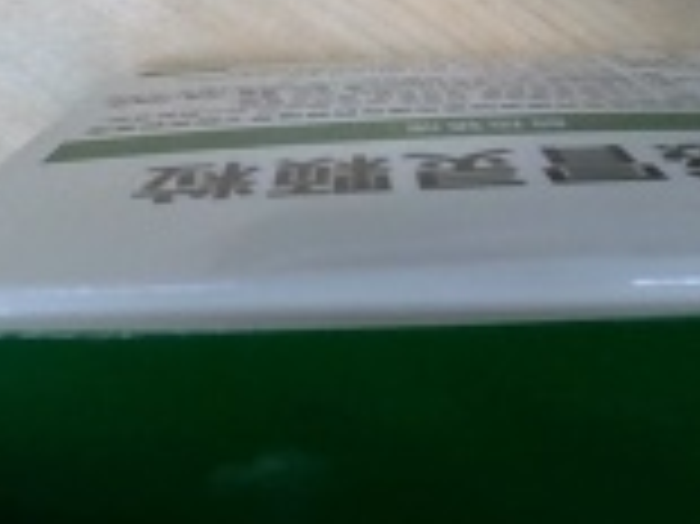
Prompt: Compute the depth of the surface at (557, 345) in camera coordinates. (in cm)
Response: 5.2

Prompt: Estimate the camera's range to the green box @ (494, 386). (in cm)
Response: 5.3

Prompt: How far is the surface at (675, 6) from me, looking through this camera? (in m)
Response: 0.127

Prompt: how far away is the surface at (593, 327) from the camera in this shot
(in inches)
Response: 2.0

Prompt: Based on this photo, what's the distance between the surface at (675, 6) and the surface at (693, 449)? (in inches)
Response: 3.5

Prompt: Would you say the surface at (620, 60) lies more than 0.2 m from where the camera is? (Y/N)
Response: N

